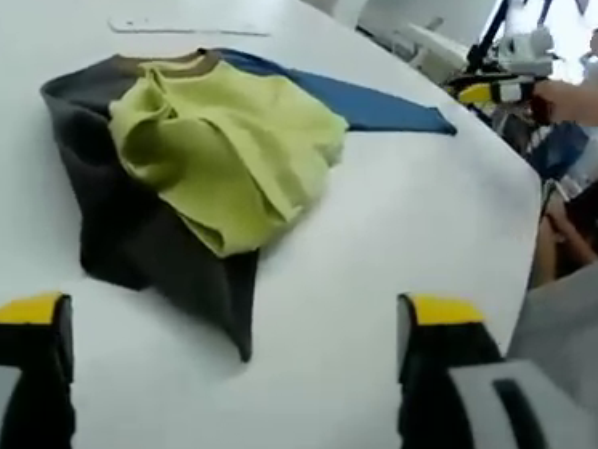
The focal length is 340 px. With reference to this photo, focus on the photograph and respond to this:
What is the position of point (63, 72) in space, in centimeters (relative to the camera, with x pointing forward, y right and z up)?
(25.7, -23.8, 14.8)

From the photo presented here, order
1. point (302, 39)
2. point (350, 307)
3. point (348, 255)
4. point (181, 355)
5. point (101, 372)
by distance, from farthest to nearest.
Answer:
point (302, 39)
point (348, 255)
point (350, 307)
point (181, 355)
point (101, 372)

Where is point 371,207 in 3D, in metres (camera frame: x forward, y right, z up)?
(0.312, 0.068, 0.014)

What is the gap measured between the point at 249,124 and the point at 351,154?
171 millimetres

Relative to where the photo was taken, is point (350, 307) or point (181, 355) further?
point (350, 307)

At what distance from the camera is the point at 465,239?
0.345 meters

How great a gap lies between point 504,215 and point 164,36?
0.557m

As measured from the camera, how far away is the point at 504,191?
1.624 feet

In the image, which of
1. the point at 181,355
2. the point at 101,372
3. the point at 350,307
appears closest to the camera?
the point at 101,372

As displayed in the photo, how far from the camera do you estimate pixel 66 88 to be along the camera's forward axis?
0.229 meters

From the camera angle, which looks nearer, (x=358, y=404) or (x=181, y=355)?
(x=181, y=355)

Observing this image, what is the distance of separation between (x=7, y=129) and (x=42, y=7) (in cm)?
34.2

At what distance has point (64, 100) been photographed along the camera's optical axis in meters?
0.220

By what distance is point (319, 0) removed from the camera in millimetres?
3561

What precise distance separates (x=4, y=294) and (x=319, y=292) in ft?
0.637

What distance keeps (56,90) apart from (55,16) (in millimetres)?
248

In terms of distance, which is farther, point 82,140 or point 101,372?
point 82,140

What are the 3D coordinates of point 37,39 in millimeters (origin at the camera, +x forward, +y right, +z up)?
(274, -316, 217)

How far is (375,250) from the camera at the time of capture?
0.906 feet

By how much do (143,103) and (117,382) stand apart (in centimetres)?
18.2

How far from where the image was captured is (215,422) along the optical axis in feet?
0.480

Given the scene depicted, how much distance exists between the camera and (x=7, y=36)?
10.02 inches

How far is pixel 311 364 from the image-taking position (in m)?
0.190
